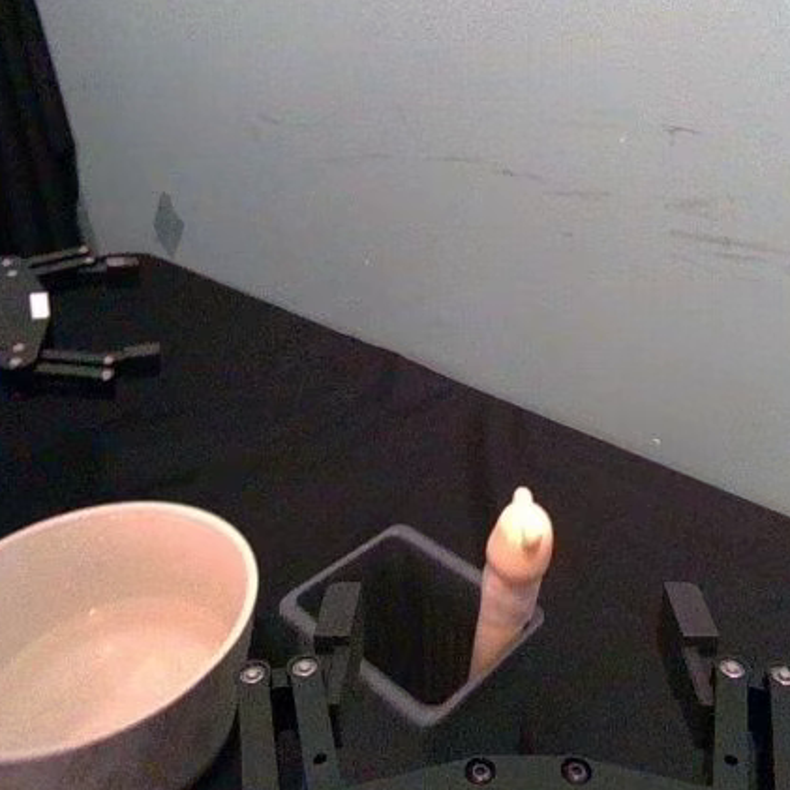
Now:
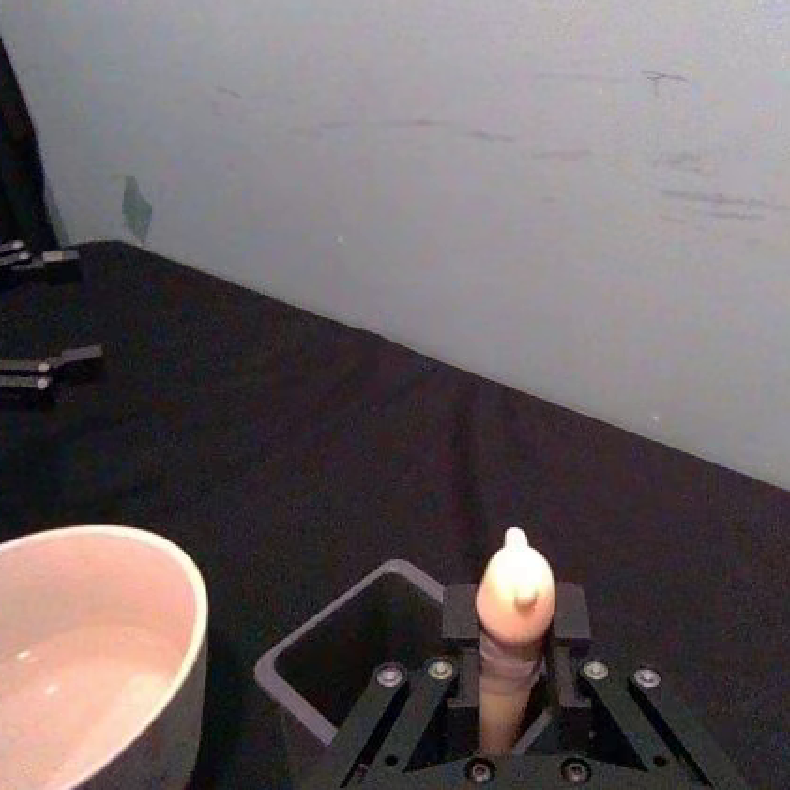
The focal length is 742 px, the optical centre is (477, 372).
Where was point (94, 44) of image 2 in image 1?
[142, 66]
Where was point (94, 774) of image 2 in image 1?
[166, 708]
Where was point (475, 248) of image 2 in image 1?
[496, 275]
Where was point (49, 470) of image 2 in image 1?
[88, 459]
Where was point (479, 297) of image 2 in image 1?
[497, 320]
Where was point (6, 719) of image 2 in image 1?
[63, 674]
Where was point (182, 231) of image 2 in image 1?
[212, 246]
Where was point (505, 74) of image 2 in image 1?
[535, 118]
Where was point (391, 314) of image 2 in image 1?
[411, 333]
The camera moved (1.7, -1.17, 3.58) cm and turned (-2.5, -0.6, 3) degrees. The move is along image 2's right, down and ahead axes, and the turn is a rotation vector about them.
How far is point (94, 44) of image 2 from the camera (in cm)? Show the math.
Same point in image 1: (142, 66)
Lens distortion: small
Without the rotation = (142, 66) rotated by (2.5, 0.6, -3) degrees = (129, 47)
Shift in x = 129 - 94 = 35 px
Pixels from centre = 129 - 477 = -348 px
Depth = (focal length × move right - pixels from centre × move ahead) / shift = (742 × 1.7 - (-348) × 3.58) / 35 = (1261.4 - (-1245.84)) / 35 = 2507.24 / 35 = 71.6 cm
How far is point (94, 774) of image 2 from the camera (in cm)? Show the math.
Same point in image 1: (166, 708)
Lens distortion: small
Without the rotation = (166, 708) rotated by (2.5, 0.6, -3) degrees = (198, 684)
Shift in x = 198 - 94 = 104 px
Pixels from centre = 198 - 477 = -279 px
Depth = (focal length × move right - pixels from centre × move ahead) / shift = (742 × 1.7 - (-279) × 3.58) / 104 = (1261.4 - (-998.82)) / 104 = 2260.22 / 104 = 21.7 cm
